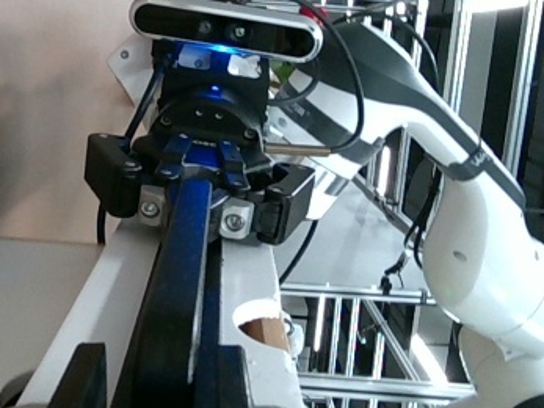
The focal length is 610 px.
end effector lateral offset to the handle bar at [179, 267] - 6 mm to the right
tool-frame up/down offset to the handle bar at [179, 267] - 29 mm up
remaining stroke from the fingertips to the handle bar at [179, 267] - 5 mm
